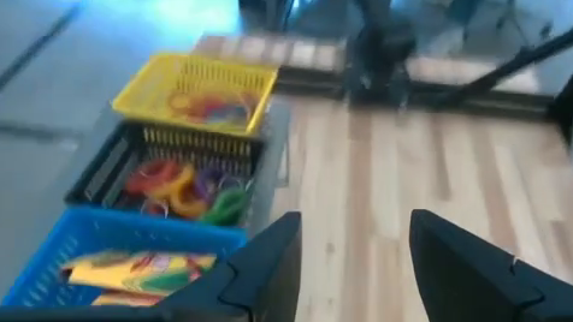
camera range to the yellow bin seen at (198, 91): 0.473 m
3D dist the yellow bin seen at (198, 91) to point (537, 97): 0.655 m
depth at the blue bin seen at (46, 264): 0.361 m
